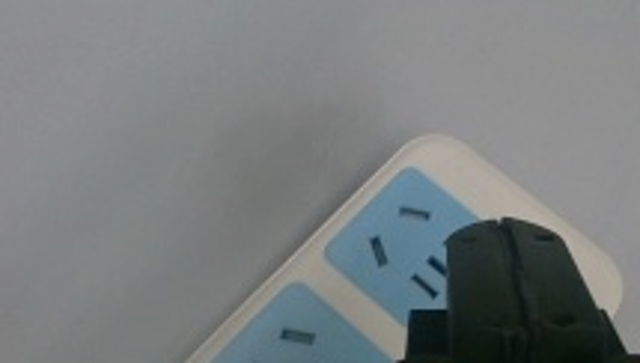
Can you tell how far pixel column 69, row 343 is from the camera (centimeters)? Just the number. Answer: 18.6
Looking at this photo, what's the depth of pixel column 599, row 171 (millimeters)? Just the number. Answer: 197
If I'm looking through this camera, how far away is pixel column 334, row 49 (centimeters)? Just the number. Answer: 22.4
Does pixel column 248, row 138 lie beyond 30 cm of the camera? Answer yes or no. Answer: no
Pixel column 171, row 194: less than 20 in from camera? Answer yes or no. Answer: yes
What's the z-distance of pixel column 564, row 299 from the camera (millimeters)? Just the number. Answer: 82
